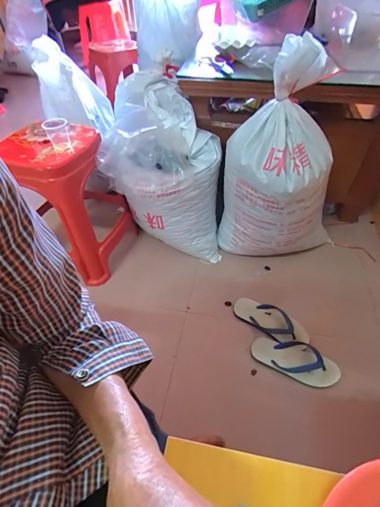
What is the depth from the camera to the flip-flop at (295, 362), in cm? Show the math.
Edge pixels: (255, 339), (339, 380)
Real span across the view ≈ 26.4 cm
Span in the image = √((339 − 255)² + (380 − 339)²) = 93 px
Focal length ≈ 300 px
Distance from the camera = focal length × real span / span in the image = 300 × 26.4 / 93 = 85.2 cm
